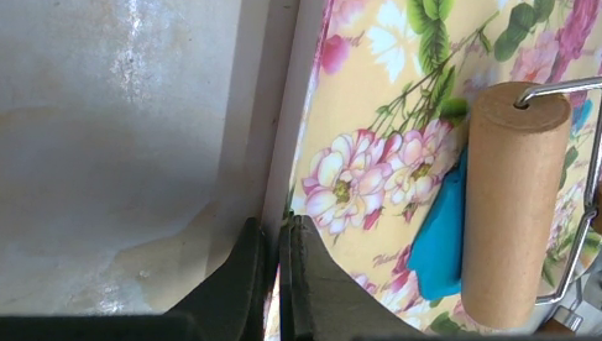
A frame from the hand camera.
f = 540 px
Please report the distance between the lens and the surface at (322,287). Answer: 9.4 centimeters
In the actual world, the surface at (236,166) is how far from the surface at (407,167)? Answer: 7.0 centimeters
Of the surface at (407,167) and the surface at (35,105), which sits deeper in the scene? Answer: the surface at (407,167)
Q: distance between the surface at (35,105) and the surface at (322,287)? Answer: 6.3 centimeters
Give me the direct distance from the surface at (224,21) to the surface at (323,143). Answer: 4.9 centimeters
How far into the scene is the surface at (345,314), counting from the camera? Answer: 8.2 centimeters
